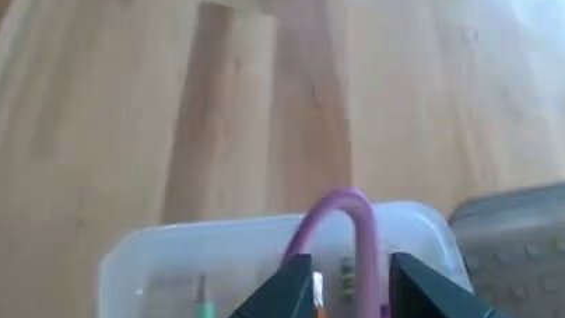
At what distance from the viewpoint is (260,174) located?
8.42 inches

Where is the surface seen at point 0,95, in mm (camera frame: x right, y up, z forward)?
(-122, 27, 205)

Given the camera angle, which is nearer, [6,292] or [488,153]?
[6,292]

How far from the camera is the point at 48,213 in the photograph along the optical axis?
7.20 inches

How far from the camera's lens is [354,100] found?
0.252 m

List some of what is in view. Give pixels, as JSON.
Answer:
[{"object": "purple-handled scissors", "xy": [368, 269]}]

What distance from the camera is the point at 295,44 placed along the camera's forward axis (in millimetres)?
263

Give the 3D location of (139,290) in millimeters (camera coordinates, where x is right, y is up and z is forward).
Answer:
(-55, -51, 174)

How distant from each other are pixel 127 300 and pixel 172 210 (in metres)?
0.041

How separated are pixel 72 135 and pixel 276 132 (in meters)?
0.092

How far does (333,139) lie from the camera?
23.4cm

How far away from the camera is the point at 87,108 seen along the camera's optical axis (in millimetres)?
212

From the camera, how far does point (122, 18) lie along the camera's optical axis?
9.59 inches

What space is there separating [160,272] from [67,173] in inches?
2.28

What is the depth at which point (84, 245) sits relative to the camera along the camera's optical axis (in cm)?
17.9

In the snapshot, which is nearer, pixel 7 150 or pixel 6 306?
pixel 6 306

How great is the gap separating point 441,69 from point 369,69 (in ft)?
0.165

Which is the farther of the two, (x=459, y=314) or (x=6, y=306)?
(x=6, y=306)
